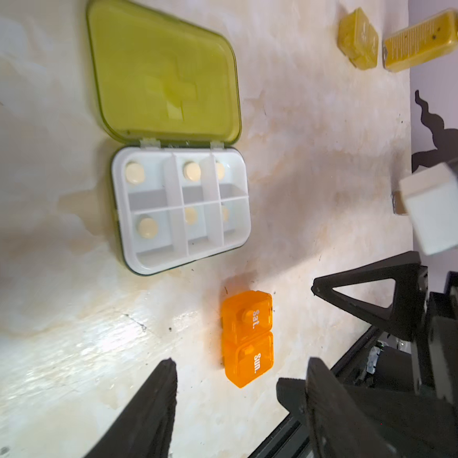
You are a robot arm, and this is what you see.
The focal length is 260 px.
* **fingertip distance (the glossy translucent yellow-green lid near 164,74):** 16 cm.
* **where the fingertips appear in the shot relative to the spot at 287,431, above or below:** Above.
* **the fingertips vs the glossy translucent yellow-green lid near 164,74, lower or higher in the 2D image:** Lower.
